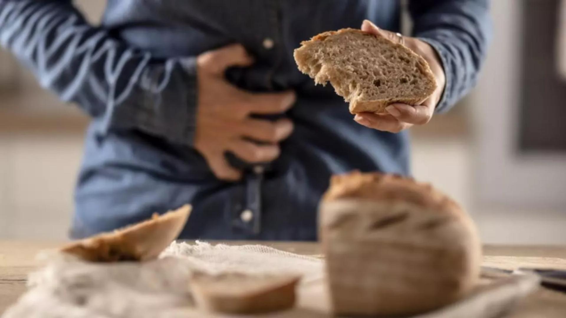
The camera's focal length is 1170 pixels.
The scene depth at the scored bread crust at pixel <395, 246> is 0.99 metres.
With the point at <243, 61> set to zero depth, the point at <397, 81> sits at -0.28 metres.
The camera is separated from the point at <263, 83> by 1.48 metres.
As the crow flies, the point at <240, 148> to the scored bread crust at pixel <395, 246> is 0.50 metres.
